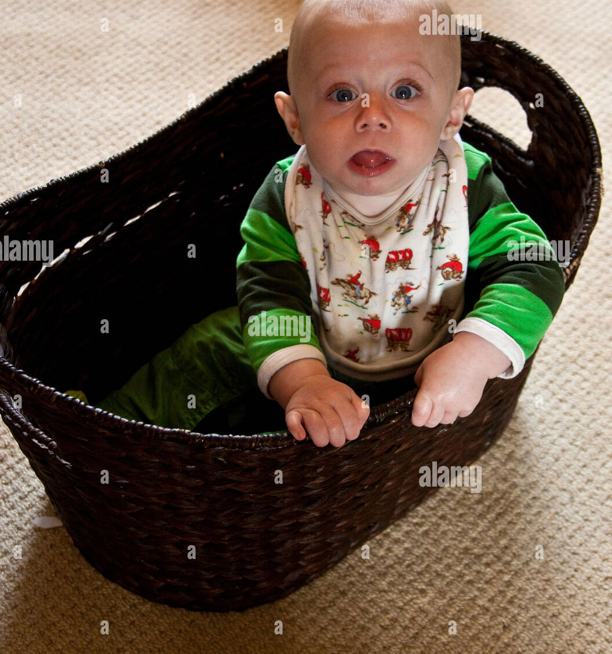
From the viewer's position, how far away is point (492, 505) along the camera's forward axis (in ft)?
3.13

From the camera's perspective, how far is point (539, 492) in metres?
0.97

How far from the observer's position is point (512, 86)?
100 cm

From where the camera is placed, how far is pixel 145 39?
58.0 inches

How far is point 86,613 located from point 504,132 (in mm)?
923

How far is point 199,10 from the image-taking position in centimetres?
153

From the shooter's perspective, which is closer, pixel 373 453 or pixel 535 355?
pixel 373 453

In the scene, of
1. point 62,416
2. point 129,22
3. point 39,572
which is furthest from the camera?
point 129,22

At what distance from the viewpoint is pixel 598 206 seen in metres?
0.80

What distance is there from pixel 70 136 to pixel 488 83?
2.14 feet

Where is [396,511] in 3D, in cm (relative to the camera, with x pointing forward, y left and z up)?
(90, -10, -20)

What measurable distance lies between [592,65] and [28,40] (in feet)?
3.12

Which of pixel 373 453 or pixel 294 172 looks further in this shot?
pixel 294 172

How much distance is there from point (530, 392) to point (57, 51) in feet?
3.20

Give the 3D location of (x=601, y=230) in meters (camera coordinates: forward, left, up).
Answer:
(1.22, -0.42, 0.14)

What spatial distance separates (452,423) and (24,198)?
457 mm

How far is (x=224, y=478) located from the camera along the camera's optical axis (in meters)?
0.66

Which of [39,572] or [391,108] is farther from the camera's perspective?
[39,572]

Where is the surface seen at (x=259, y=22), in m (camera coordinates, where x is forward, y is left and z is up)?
(1.51, 0.08, 0.53)

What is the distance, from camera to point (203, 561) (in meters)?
0.78

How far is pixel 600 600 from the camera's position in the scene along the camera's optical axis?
876 millimetres

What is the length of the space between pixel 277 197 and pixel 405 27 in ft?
0.73

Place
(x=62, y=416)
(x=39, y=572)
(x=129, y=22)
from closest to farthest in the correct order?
1. (x=62, y=416)
2. (x=39, y=572)
3. (x=129, y=22)
